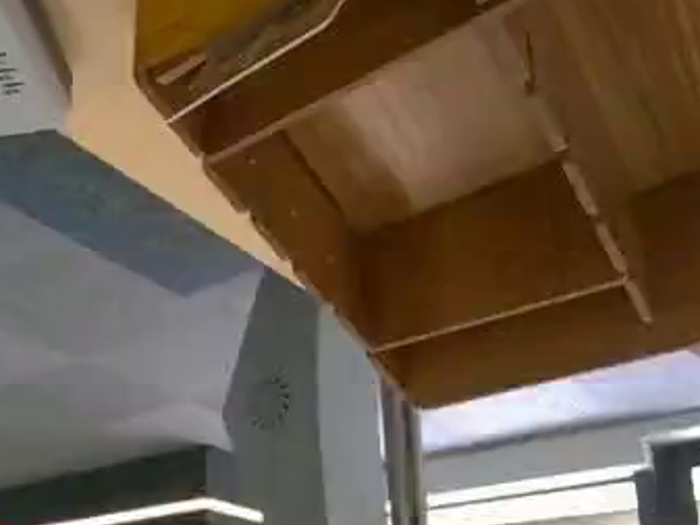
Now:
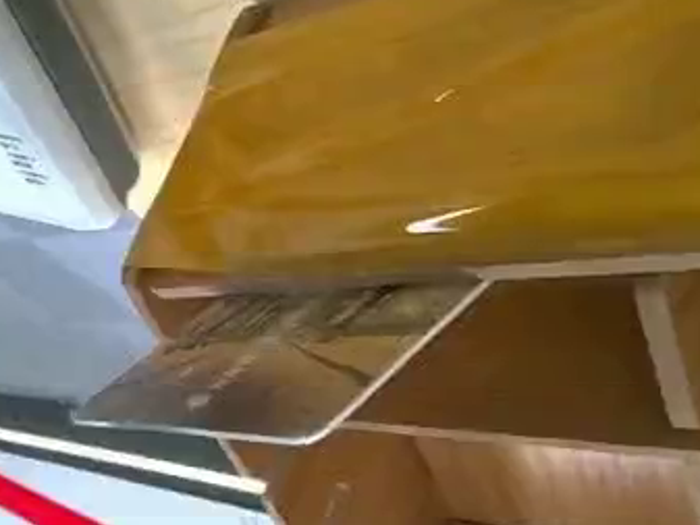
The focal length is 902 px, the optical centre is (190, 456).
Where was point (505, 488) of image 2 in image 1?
[390, 189]
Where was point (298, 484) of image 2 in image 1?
[267, 212]
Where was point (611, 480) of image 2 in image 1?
[452, 142]
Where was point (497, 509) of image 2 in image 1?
[389, 209]
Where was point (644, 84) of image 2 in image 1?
out of view
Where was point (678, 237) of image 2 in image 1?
out of view
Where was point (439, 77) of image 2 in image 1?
out of view
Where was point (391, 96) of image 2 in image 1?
out of view
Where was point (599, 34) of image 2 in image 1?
out of view
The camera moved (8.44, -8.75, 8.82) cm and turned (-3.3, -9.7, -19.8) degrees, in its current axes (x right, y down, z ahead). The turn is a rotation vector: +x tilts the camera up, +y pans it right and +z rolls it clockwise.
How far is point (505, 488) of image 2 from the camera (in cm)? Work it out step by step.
Match in image 1: (390, 189)
Lens distortion: small
With the camera's turn undone = (390, 189) rotated by (3.3, 9.7, 19.8) degrees = (657, 232)
Parallax in y = 232 − 488 = -256 px
Pixels from centre = 232 − 456 = -224 px
Depth = (focal length × move down − pixels from centre × move ahead) / parallax = (902 × (-8.75) − (-224) × 8.82) / (-256) = (-7892.5 − (-1975.68)) / (-256) = -5916.82 / (-256) = 23.1 cm
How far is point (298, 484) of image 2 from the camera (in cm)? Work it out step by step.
Match in image 1: (267, 212)
Lens distortion: small
With the camera's turn undone = (267, 212) rotated by (3.3, 9.7, 19.8) degrees = (517, 216)
Parallax in y = 216 − 484 = -268 px
Pixels from centre = 216 − 456 = -240 px
Depth = (focal length × move down − pixels from centre × move ahead) / parallax = (902 × (-8.75) − (-240) × 8.82) / (-268) = (-7892.5 − (-2116.8)) / (-268) = -5775.7 / (-268) = 21.6 cm
